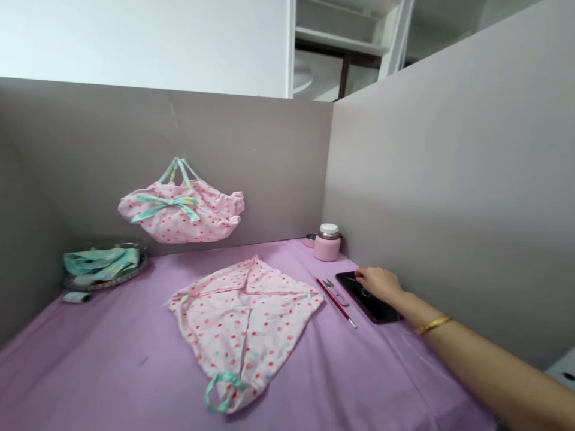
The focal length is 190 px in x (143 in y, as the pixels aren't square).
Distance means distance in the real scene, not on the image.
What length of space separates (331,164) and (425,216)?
0.341 metres

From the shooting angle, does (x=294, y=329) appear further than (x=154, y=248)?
No

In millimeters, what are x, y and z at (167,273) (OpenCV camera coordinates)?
(-354, 227, 531)

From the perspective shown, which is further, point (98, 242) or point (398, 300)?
point (98, 242)

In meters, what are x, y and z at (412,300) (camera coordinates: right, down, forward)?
(0.222, 0.200, 0.343)

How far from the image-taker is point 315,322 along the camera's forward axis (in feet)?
1.242

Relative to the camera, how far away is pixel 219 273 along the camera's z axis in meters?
0.515

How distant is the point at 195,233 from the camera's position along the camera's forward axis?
45.5 cm

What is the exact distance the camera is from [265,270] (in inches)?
20.94

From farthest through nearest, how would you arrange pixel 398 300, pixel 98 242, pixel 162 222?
pixel 98 242 → pixel 162 222 → pixel 398 300

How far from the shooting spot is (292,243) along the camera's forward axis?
712 mm

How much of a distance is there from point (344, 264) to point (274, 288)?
0.254 metres

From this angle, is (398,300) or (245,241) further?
(245,241)

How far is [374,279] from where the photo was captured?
40.1cm

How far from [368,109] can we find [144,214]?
0.660m

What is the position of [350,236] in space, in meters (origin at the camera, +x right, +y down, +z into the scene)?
(0.205, 0.091, 0.622)

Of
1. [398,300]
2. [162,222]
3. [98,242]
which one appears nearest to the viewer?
[398,300]

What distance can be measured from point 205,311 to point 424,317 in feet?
1.309

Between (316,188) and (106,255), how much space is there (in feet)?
2.218

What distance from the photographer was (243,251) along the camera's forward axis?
2.167 ft

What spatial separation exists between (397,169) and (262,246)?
0.536 m

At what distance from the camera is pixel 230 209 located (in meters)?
0.531

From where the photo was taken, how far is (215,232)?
46.9 cm
